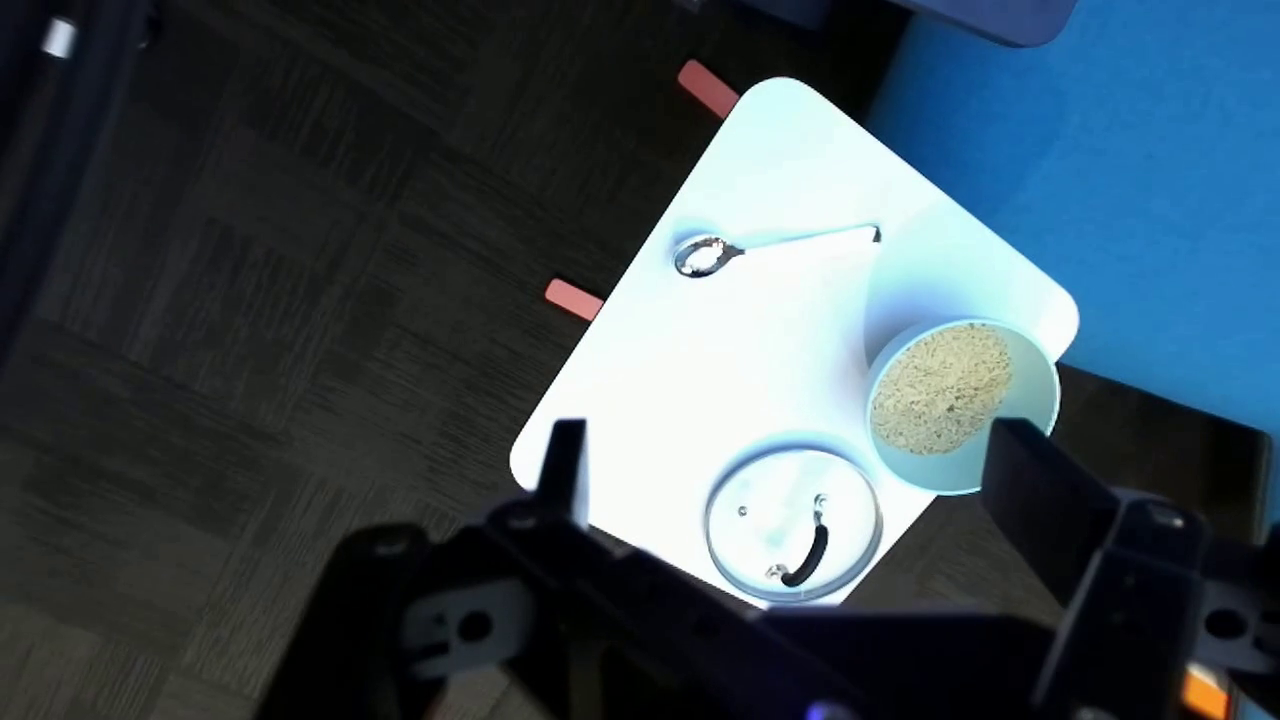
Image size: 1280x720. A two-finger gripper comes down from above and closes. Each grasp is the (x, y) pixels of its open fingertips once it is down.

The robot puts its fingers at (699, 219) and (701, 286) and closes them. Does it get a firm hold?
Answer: Yes

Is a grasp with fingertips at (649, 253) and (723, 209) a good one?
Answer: No

